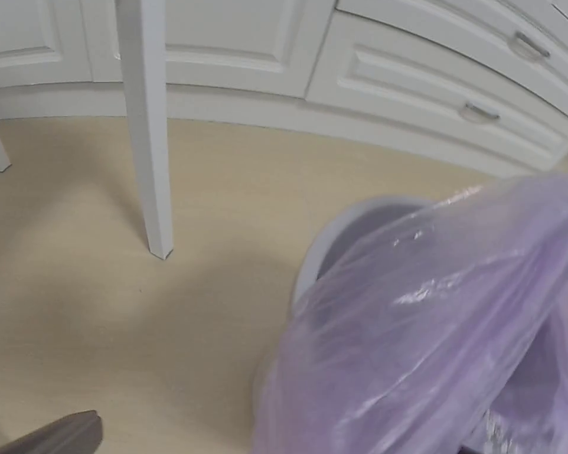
pixel (x=133, y=233) range from camera (cm) = 41.2
pixel (x=22, y=181) / pixel (x=188, y=327) distance (cm) = 39.6
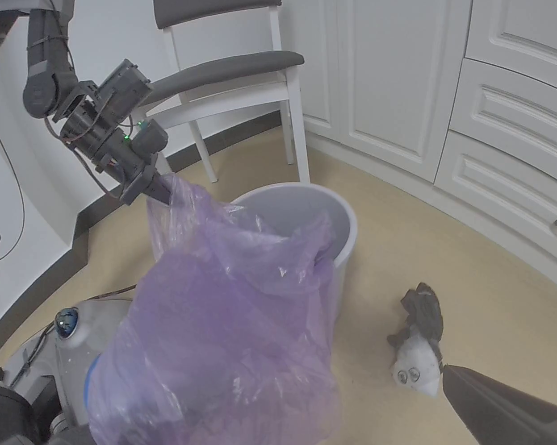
pixel (x=307, y=89) range from camera (cm) = 86.6
pixel (x=437, y=428) / pixel (x=212, y=83) distance (cm) = 75.8
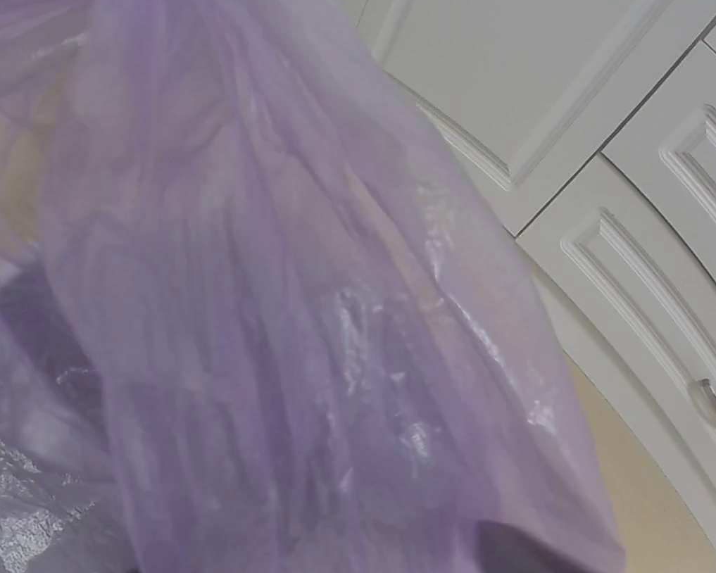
pixel (x=551, y=77) range from camera (cm) = 39.9
pixel (x=617, y=105) / pixel (x=533, y=60) distance (cm) = 11.6
